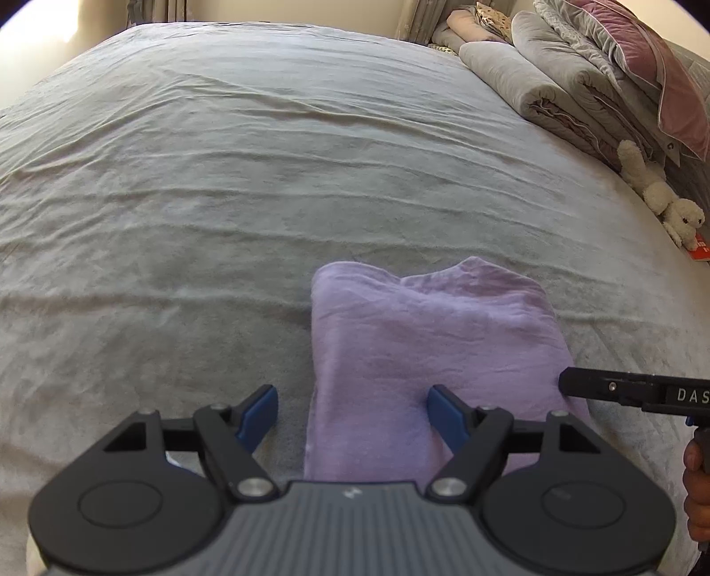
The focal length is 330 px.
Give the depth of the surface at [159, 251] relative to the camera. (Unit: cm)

19.8

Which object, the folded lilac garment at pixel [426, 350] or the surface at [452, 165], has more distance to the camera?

surface at [452, 165]

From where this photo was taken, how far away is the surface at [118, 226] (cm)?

20.4

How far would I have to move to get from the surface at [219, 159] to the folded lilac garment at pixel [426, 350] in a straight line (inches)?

10.1

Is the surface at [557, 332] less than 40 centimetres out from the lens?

yes

